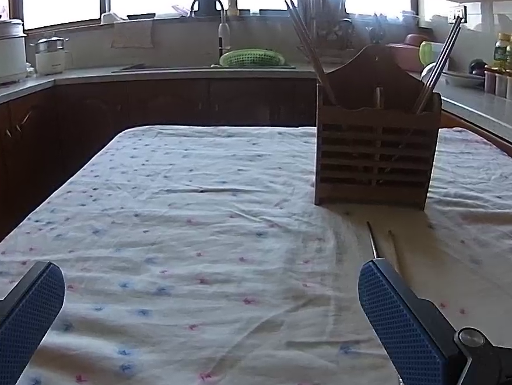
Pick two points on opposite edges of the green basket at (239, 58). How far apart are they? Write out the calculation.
Real size ≈ 28.1 cm
Edges: (220, 58), (283, 58)
Apparent size = 283 − 220 = 63 px
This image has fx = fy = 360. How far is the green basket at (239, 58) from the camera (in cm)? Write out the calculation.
Depth = focal length × real size ÷ apparent size = 360 × 28.1 ÷ 63 = 160.6 cm
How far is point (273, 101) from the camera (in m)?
1.447
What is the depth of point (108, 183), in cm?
47.9
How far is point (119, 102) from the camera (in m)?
1.515
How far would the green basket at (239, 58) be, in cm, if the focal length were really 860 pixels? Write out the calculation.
Depth = focal length × real size ÷ apparent size = 860 × 28.1 ÷ 63 = 383.6 cm
